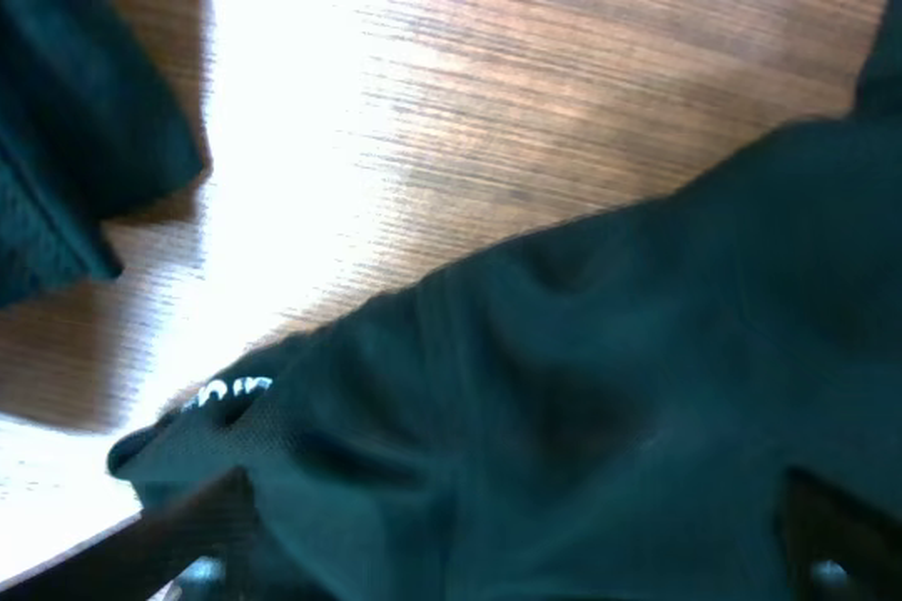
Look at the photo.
Measured from the fingertips, the dark garment at (x=521, y=439) is 4.3 centimetres away.
